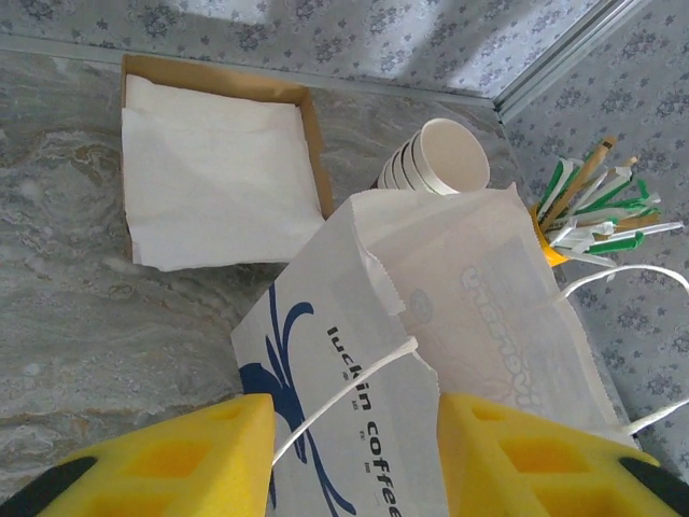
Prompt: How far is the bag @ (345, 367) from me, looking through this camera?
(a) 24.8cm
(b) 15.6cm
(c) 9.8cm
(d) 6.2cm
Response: (a)

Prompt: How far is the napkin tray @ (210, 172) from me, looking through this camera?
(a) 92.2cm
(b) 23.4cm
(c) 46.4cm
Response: (c)

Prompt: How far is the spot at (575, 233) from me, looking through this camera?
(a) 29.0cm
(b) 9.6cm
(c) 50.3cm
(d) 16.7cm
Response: (c)

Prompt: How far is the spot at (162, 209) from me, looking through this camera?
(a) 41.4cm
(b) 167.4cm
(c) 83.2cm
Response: (a)

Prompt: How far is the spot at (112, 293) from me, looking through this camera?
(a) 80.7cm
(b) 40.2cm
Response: (b)

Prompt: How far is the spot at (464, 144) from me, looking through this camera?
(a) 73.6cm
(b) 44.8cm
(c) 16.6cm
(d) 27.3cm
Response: (b)

